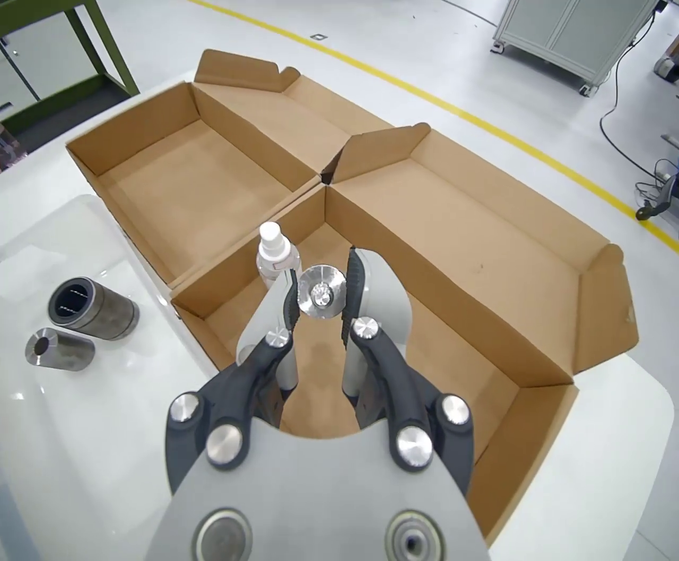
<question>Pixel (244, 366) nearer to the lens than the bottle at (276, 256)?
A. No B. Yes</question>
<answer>B.</answer>
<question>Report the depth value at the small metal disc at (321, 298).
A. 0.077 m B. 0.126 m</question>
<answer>B.</answer>
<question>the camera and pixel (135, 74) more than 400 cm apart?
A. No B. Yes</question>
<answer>A.</answer>
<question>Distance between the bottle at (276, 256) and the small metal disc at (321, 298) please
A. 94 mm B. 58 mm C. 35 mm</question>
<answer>A.</answer>
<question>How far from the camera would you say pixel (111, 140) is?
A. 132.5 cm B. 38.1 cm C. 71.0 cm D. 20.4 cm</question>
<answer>B.</answer>
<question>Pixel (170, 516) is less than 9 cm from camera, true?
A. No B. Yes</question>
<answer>B.</answer>
